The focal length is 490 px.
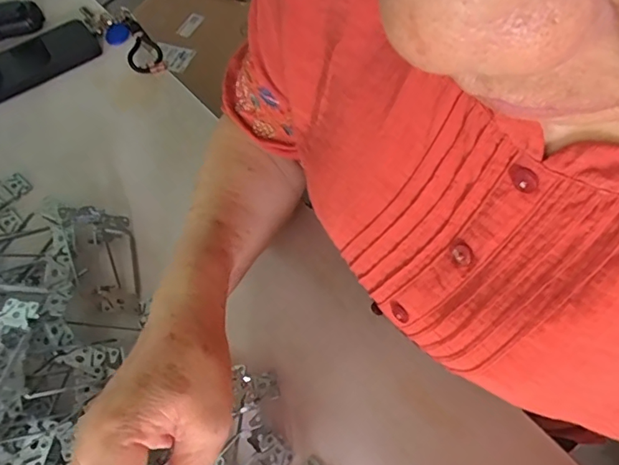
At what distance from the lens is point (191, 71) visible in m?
1.122

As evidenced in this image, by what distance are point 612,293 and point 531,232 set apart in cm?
4.4

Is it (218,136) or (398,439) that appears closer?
(398,439)

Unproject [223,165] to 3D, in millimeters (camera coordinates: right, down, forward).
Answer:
(-69, -54, 393)

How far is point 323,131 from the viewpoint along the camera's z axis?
12.10 inches

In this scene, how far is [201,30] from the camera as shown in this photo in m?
1.181

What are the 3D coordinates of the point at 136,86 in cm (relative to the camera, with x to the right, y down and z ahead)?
(-20.3, -17.1, 57.4)

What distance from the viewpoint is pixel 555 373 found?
0.254m

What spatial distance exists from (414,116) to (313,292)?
0.715 feet

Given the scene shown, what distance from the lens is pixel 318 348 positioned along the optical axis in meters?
0.412

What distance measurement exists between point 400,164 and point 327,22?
9.1 centimetres

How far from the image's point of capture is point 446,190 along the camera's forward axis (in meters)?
0.273

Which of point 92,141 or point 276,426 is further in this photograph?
point 92,141

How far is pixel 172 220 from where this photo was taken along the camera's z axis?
488mm

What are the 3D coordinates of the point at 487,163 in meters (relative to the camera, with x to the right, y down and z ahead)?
(0.090, -0.035, 0.247)

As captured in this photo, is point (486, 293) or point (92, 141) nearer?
point (486, 293)

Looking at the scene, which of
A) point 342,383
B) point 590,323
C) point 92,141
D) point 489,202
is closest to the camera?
point 590,323

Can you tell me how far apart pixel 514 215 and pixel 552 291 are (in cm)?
4.1

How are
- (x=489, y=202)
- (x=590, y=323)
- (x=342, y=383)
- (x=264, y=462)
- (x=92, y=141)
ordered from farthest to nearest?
1. (x=92, y=141)
2. (x=342, y=383)
3. (x=264, y=462)
4. (x=489, y=202)
5. (x=590, y=323)

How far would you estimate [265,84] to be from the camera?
36.2 cm

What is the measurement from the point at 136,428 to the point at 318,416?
0.171 metres

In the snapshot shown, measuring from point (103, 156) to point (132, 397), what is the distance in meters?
0.364

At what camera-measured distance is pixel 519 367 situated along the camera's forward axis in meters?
0.260
